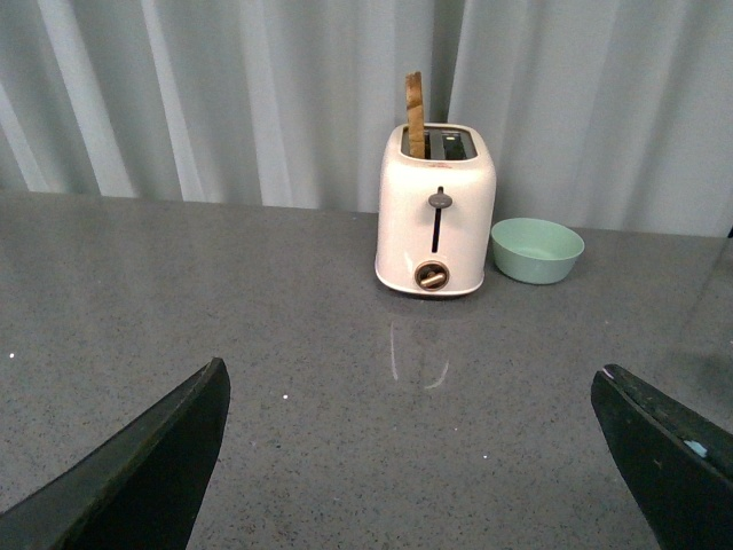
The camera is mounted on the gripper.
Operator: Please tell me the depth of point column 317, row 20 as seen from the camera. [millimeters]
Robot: 650 mm
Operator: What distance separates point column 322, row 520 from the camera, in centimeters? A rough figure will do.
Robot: 32 cm
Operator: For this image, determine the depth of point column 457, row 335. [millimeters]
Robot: 506 mm
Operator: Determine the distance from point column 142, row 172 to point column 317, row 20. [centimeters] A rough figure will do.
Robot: 42 cm
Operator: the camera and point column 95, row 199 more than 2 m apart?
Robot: Nope
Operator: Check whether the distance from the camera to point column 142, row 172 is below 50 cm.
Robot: Nope
